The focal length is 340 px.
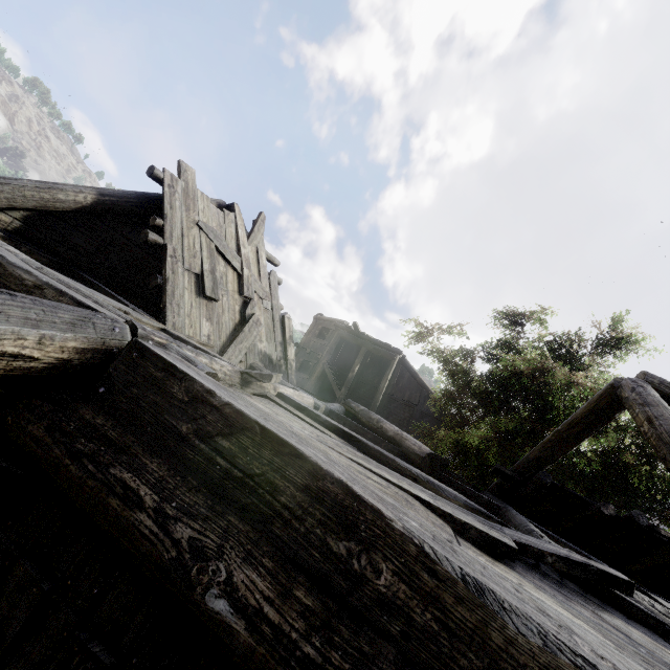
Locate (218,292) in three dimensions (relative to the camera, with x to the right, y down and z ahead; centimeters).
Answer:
(-229, -83, 657)

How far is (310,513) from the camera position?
1.54m

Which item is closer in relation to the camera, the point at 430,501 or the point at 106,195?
the point at 430,501

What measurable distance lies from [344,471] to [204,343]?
4.82m

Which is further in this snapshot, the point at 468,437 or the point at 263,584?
the point at 468,437

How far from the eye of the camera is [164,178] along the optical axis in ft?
20.5

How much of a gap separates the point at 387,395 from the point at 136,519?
76.9 feet

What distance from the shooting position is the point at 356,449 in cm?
381

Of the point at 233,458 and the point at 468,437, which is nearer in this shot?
the point at 233,458

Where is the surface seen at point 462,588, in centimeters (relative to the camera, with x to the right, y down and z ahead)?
(52, 103, 136)

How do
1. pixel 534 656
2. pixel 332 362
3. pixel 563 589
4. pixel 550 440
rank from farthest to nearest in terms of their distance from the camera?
pixel 332 362 → pixel 550 440 → pixel 563 589 → pixel 534 656

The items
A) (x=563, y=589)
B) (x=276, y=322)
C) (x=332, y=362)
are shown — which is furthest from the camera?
(x=332, y=362)

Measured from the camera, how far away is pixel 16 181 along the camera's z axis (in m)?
4.80

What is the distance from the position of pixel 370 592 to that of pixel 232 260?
7.02 meters

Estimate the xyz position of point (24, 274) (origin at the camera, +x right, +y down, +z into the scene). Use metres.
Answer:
(-2.16, -0.42, 2.33)

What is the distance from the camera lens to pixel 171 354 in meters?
2.16

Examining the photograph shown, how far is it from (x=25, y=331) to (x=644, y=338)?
17.0 m

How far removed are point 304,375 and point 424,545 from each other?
22518mm

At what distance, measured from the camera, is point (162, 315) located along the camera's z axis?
17.7 feet

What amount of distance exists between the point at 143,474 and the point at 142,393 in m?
0.43

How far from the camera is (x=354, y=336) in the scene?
24047mm

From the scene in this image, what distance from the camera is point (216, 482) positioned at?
64.2 inches

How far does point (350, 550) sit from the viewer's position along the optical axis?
147 centimetres
